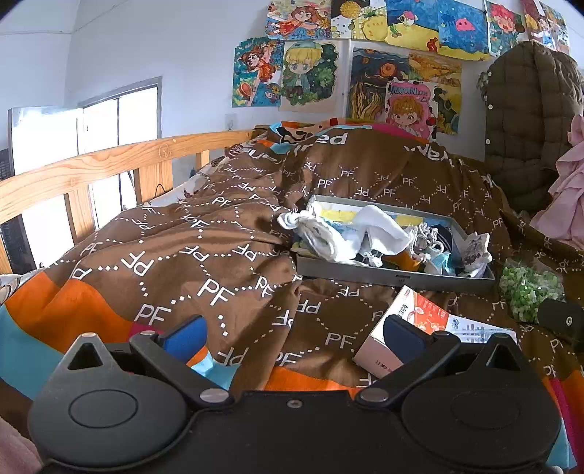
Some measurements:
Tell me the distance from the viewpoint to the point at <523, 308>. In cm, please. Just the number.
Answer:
31.7
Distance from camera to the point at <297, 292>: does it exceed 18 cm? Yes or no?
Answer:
yes
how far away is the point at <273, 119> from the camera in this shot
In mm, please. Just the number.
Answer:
1188
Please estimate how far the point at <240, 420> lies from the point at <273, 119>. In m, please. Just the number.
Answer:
1.322
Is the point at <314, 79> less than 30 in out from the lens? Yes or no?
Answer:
no
